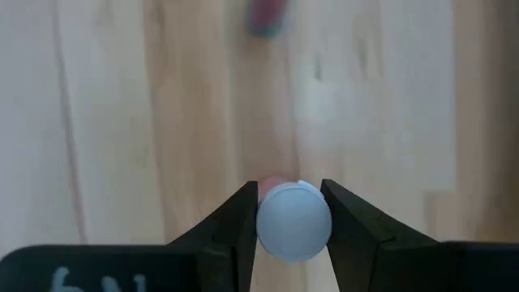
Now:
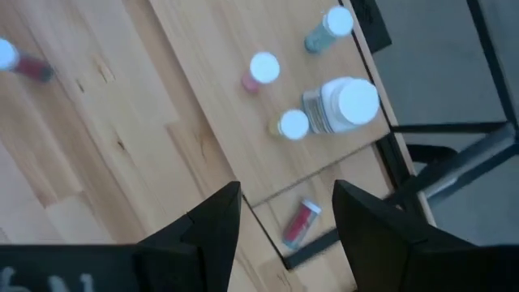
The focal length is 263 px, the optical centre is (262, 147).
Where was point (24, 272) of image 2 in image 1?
on the gripper
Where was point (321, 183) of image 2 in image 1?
out of view
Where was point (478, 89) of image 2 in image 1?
out of view
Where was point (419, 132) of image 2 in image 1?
out of view
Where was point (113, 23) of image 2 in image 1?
out of view
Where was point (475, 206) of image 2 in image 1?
out of view
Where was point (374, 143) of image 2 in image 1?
out of view
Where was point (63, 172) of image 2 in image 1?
hidden
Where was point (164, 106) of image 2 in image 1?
[438, 160]
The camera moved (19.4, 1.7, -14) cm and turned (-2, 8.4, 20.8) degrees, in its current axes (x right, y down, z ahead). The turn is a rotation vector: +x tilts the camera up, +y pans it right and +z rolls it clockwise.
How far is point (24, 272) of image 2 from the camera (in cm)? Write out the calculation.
Match in image 1: it moves with the camera, so can't triangulate
Depth by eye ≈ 3.6 cm
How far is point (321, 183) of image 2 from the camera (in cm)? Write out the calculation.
Match in image 1: out of view, so can't triangulate
Depth by eye ≈ 35.9 cm
